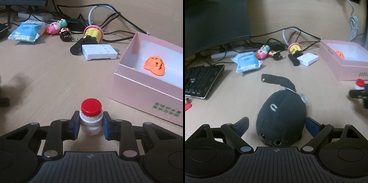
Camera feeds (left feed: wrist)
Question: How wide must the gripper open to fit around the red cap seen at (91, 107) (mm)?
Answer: 21 mm.

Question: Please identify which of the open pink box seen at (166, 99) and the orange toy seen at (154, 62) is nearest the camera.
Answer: The open pink box.

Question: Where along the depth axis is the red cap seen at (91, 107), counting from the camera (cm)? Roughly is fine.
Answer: 13 cm.

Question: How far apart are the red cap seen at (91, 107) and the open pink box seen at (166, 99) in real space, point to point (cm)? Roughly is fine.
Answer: 12 cm.

